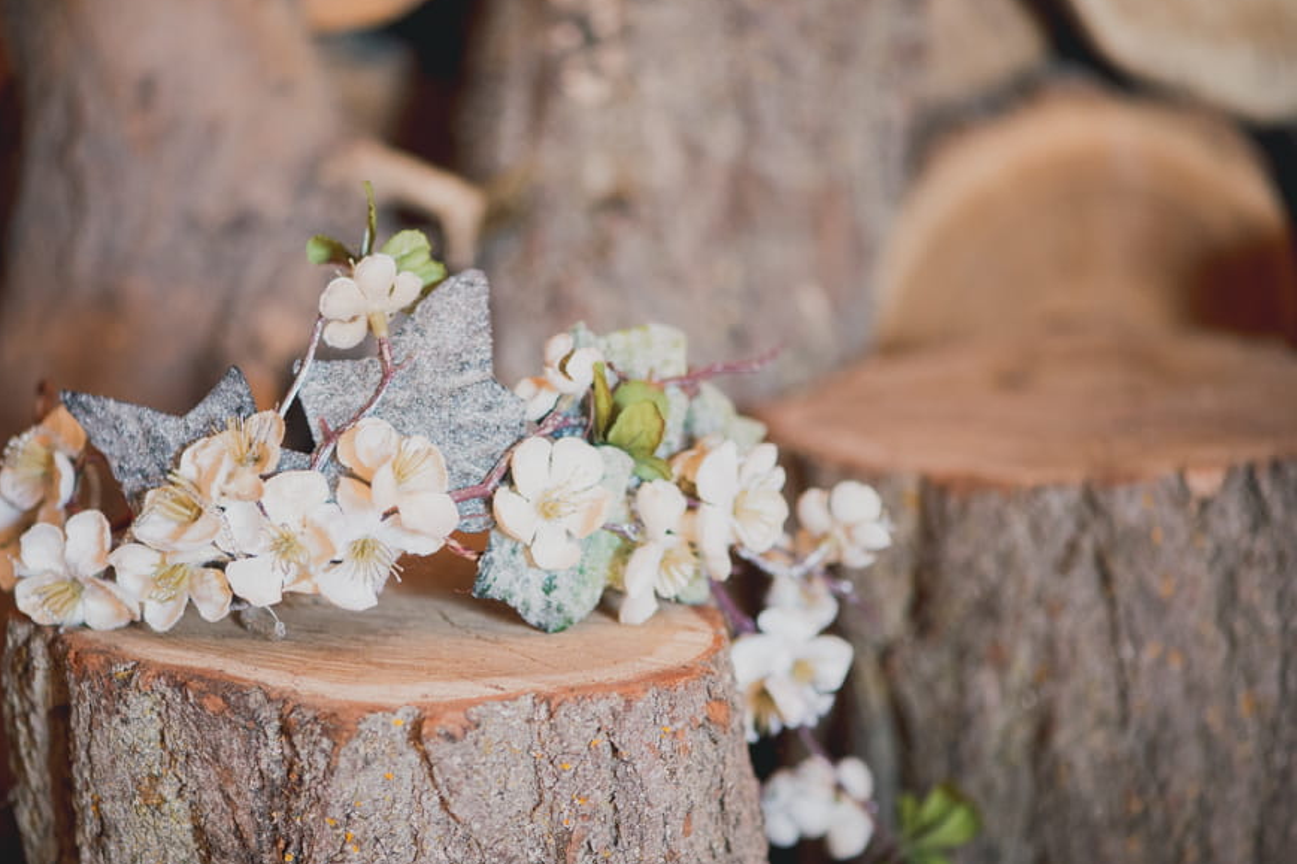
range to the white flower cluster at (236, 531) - 0.49 metres
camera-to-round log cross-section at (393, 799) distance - 0.48 metres
